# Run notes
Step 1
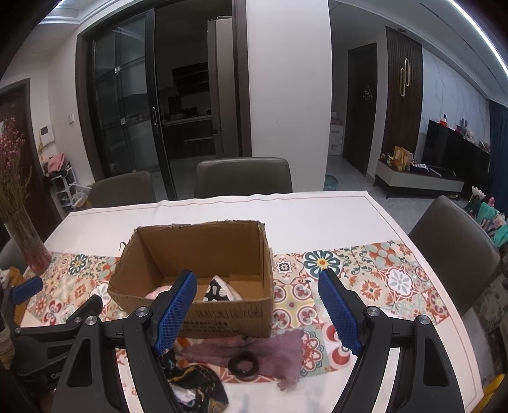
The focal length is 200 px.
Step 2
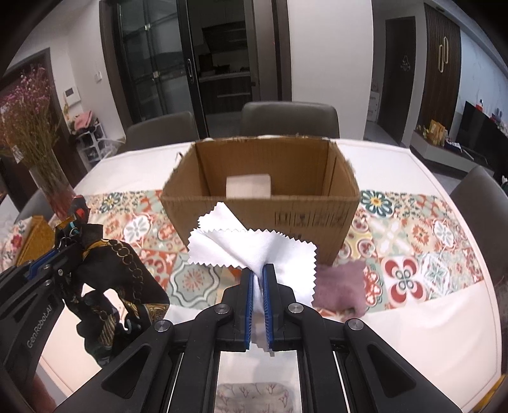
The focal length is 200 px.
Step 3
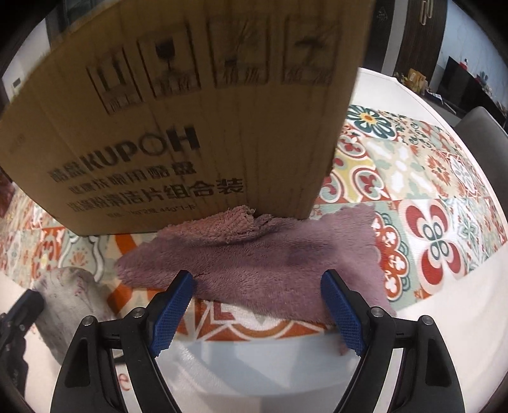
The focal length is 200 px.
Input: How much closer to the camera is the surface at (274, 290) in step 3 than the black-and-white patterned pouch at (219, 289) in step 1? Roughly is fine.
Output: 0.20 m
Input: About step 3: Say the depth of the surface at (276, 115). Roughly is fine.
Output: ~0.06 m
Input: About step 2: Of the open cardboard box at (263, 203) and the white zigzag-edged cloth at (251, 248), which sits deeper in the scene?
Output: the open cardboard box
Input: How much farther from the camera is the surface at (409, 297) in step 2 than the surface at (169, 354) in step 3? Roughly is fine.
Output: 0.14 m
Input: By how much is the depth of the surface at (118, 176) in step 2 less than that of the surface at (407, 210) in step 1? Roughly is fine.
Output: 1.29 m
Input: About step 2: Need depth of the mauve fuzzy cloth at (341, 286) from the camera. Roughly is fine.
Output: ~0.26 m
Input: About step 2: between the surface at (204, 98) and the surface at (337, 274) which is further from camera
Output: the surface at (204, 98)
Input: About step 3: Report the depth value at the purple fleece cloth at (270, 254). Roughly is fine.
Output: ~0.13 m
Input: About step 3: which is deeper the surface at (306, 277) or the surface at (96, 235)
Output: the surface at (96, 235)
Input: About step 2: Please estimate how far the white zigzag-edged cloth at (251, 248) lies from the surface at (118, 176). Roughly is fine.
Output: ~0.73 m
